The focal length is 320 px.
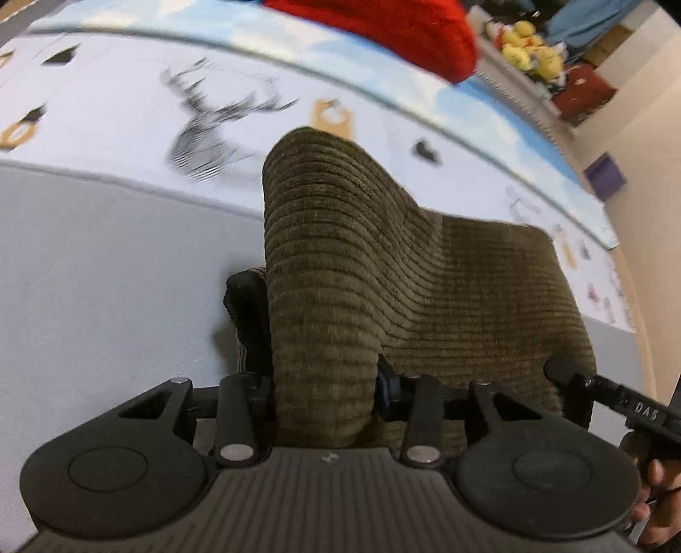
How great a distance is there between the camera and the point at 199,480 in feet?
0.158

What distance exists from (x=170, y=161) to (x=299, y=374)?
0.853 ft

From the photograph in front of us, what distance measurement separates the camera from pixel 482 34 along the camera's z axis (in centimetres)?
97.0

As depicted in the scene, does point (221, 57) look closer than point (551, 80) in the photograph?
Yes

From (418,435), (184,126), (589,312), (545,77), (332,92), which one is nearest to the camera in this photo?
(418,435)

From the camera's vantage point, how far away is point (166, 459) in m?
0.052

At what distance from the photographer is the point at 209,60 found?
0.342 metres

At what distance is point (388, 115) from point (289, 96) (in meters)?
0.179

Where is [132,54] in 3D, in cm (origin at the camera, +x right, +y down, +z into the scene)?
(-28.4, -32.7, 28.7)

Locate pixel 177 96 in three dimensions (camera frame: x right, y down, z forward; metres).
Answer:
(-0.183, -0.222, 0.291)

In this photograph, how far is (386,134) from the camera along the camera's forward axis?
43.2cm

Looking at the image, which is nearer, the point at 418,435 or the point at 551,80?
the point at 418,435

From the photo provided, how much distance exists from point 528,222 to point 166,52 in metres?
0.712

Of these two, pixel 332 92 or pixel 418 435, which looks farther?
pixel 332 92

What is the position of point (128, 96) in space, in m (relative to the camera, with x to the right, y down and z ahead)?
(-0.237, -0.218, 0.261)

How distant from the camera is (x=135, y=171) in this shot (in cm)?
23.5

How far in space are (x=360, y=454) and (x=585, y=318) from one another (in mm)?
733

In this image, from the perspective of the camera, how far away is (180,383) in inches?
3.45

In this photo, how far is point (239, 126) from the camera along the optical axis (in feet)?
1.023

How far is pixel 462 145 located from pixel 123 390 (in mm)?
650

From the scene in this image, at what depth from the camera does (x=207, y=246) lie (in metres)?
0.240

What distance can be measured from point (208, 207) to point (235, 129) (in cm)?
11.5

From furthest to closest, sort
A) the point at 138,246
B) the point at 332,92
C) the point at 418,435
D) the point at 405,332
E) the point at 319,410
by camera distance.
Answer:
the point at 332,92, the point at 138,246, the point at 405,332, the point at 319,410, the point at 418,435
